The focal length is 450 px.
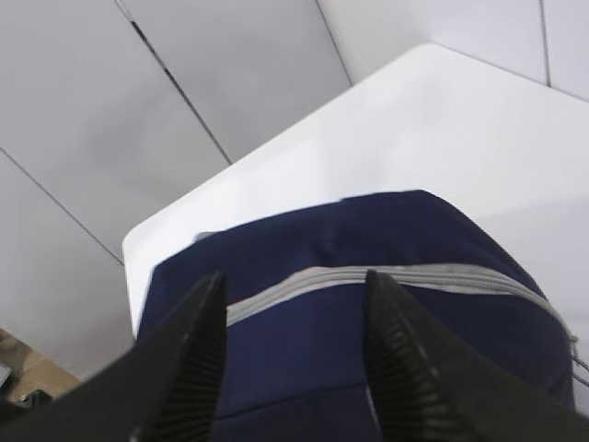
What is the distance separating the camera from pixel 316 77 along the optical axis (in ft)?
4.158

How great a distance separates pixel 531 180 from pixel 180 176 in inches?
36.49

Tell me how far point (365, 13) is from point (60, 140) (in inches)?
29.80

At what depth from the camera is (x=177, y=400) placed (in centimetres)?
7.5

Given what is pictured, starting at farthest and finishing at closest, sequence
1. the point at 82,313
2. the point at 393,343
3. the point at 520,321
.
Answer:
1. the point at 82,313
2. the point at 520,321
3. the point at 393,343

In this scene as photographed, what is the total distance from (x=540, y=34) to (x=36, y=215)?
3.788 feet

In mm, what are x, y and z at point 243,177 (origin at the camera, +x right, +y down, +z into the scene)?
(-84, -43, 721)

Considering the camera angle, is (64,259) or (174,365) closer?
(174,365)

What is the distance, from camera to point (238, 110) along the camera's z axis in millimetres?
1202

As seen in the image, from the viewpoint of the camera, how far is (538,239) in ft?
1.465

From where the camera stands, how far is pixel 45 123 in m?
1.042

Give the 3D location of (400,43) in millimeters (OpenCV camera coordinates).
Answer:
(210, -322, 912)

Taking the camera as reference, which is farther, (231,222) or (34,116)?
(34,116)

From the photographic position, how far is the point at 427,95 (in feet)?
2.272

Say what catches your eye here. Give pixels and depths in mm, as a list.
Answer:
- grey zipper [344,274]: 221 mm

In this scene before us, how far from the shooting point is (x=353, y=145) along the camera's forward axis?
0.683 meters

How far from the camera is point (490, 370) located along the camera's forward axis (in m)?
0.074

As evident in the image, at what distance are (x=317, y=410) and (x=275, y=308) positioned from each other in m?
0.052
